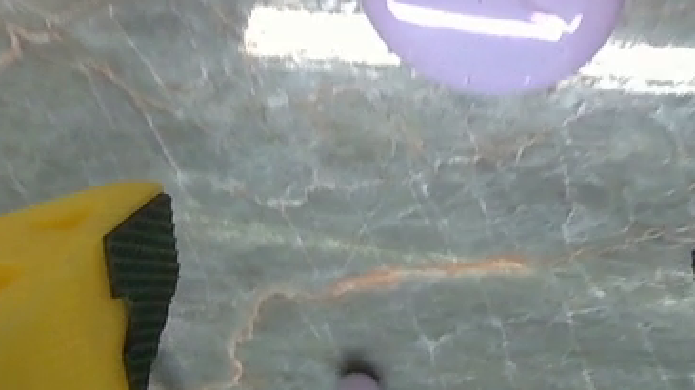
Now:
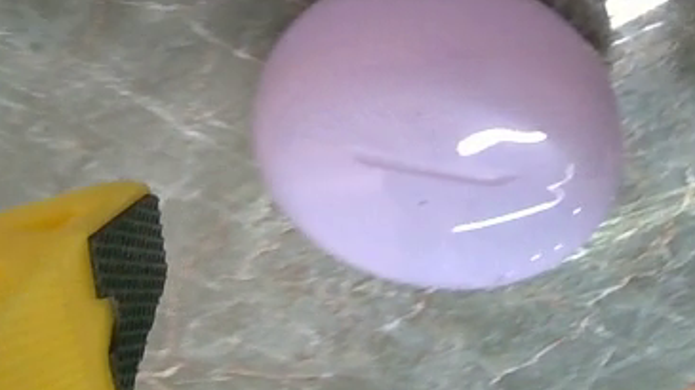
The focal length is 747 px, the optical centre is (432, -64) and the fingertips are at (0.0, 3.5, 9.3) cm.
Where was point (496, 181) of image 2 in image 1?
[538, 8]
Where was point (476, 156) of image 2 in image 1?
out of view
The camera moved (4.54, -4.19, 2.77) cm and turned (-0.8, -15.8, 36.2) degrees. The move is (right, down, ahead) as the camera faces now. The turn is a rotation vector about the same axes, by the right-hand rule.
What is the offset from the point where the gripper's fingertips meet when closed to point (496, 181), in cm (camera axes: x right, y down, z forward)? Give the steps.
Same point in image 1: (538, 8)
Lens distortion: small
Corrected for the turn = (538, 8) rotated by (0.8, 15.8, -36.2) degrees = (770, -146)
Parallax in y = -146 - 181 = -327 px
Pixels from centre = -146 - (-64) = -82 px
Depth = (focal length * move down - pixels from centre * move ahead) / parallax = (747 * (-4.19) - (-82) * 2.77) / (-327) = (-3129.93 - (-227.14)) / (-327) = -2902.79 / (-327) = 8.9 cm
Right of the camera = (x - centre x) * depth / focal length = (496 - 432) * 8.9 / 747 = 0.8 cm
Down from the camera = (y - centre y) * depth / focal length = (181 - (-64)) * 8.9 / 747 = 2.9 cm
From the fingertips = (right, down, depth) - fingertips = (0.8, 2.9, 8.9) - (0.0, 3.5, 9.3) = (0.8, -0.6, -0.4) cm
Between the fingers? yes
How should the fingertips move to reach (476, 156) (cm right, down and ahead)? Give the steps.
Same point in image 1: out of view, so can't triangulate
Estimated depth: about 8.8 cm
Right of the camera = (x - centre x) * depth / focal length = (476 - 432) * 8.8 / 747 = 0.5 cm
Down from the camera = (y - centre y) * depth / focal length = (156 - (-64)) * 8.8 / 747 = 2.6 cm
From the fingertips = (right, down, depth) - fingertips = (0.5, 2.6, 8.8) - (0.0, 3.5, 9.3) = (0.5, -0.9, -0.5) cm
Between the fingers? maybe
